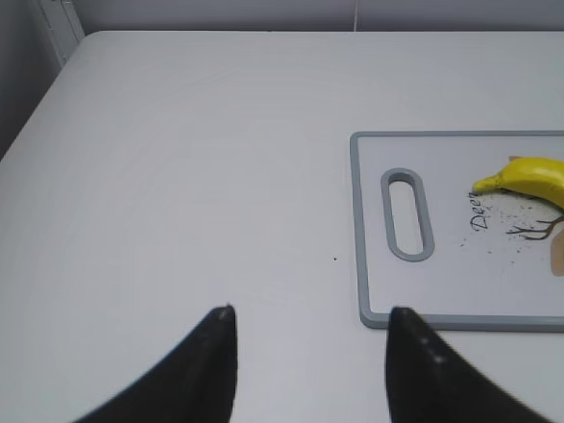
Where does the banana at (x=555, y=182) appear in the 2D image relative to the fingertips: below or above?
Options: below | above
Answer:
above
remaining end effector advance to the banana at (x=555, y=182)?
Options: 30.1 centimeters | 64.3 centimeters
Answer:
30.1 centimeters
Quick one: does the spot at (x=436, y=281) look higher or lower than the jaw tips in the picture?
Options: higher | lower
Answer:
higher
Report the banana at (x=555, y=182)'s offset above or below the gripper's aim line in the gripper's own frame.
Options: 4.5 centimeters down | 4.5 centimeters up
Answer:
4.5 centimeters down
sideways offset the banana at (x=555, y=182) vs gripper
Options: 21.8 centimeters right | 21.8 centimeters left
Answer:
21.8 centimeters right
